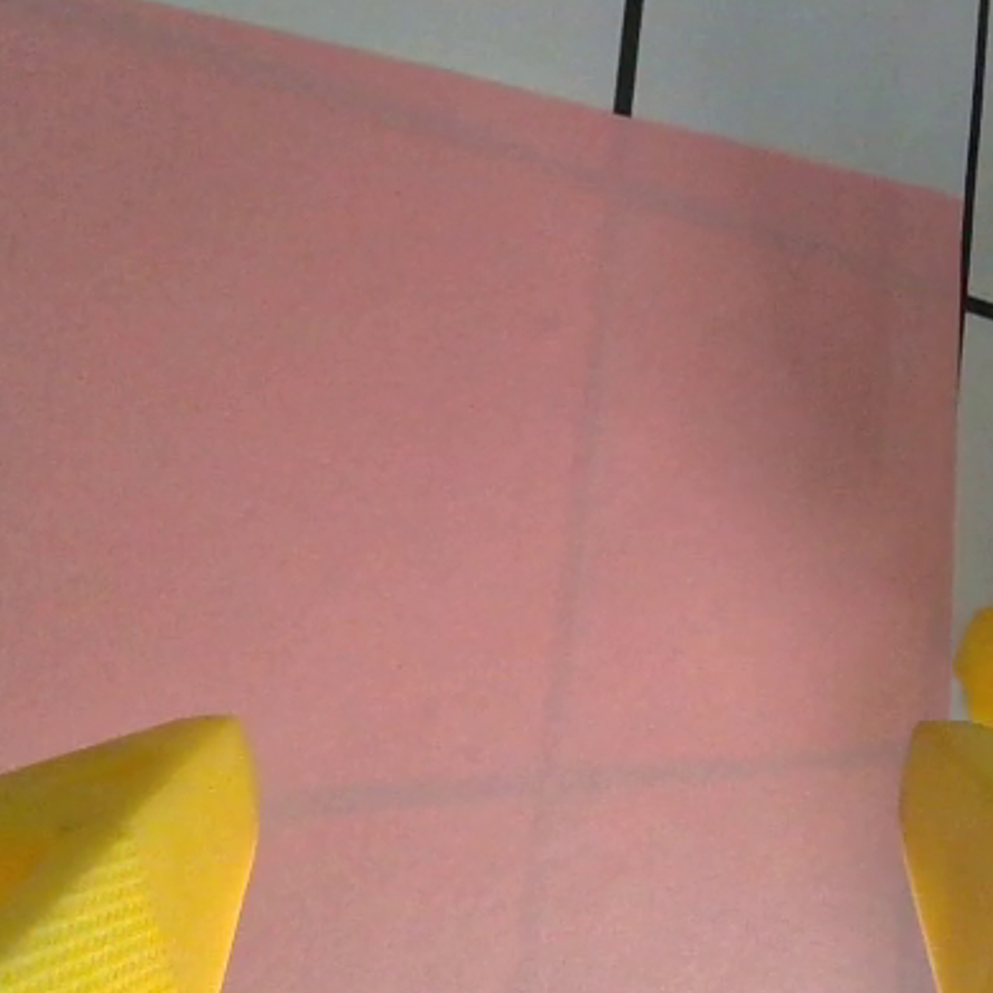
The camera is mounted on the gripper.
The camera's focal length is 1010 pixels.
Is the paper near (472, 434) left or right of the robot hand?
Answer: Left
Tell me how much farther the gripper must advance to line up with the paper near (472, 434).
Answer: 2.7in
